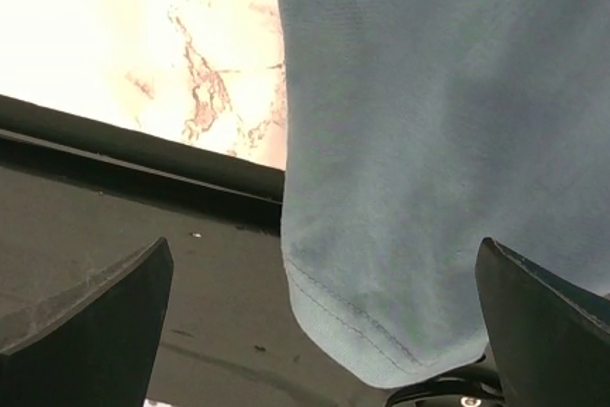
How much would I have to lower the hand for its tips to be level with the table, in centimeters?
4.4
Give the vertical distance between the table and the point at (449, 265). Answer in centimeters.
1.6
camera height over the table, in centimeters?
16.0
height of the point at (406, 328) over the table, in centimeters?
2.5
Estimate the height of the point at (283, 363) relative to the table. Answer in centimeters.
0.0
